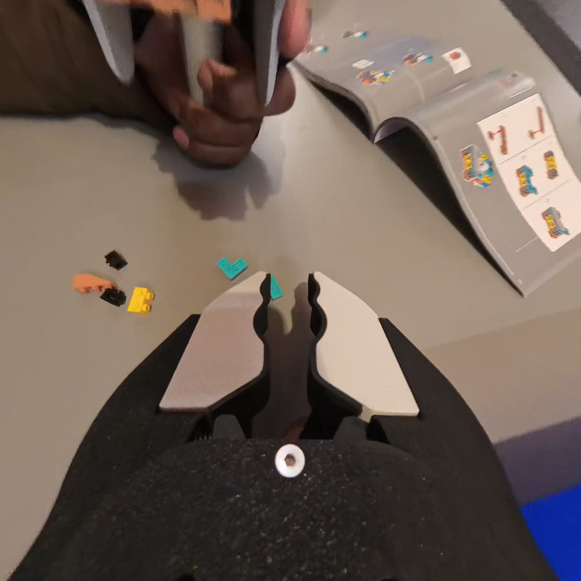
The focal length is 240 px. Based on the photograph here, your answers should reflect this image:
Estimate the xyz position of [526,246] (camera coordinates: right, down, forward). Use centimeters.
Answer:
(17.8, -3.3, 18.4)

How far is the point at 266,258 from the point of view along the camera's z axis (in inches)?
7.04

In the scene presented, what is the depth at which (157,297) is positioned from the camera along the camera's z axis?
0.546 feet

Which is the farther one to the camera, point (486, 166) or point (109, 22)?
point (486, 166)

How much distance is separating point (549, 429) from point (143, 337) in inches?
10.10

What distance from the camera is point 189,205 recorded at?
19.1 centimetres

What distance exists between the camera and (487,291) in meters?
0.176

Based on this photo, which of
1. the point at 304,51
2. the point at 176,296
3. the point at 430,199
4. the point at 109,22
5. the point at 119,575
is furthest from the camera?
the point at 304,51

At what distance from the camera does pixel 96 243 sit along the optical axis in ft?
0.584

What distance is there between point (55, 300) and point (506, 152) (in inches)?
13.65

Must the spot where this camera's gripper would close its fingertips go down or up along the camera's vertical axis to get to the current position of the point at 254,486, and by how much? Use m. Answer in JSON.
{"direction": "down", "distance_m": 0.045}

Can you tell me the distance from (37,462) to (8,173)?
0.217m

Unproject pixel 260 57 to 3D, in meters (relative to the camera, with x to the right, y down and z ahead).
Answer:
(-0.014, -0.106, 0.111)

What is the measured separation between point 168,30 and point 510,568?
0.763 feet

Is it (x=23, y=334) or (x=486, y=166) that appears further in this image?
(x=486, y=166)

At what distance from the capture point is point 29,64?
0.584 ft

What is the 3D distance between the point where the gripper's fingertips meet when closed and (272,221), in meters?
0.065

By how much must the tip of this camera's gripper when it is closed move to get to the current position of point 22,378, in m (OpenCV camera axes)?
(-0.161, 0.061, 0.002)

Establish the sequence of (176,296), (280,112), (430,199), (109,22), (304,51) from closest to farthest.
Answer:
(109,22), (280,112), (176,296), (430,199), (304,51)

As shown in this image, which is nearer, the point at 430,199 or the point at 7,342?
the point at 7,342

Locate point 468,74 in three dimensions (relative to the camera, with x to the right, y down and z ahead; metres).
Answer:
(0.168, -0.203, 0.229)

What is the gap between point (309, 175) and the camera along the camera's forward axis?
0.674 ft

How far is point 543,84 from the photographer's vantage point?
0.254m

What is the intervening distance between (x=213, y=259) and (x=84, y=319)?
0.298 feet

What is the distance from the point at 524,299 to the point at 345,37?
0.313 meters

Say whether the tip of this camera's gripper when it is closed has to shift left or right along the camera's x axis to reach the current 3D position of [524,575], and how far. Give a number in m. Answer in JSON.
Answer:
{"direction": "right", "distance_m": 0.039}

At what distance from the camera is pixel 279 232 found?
186 mm
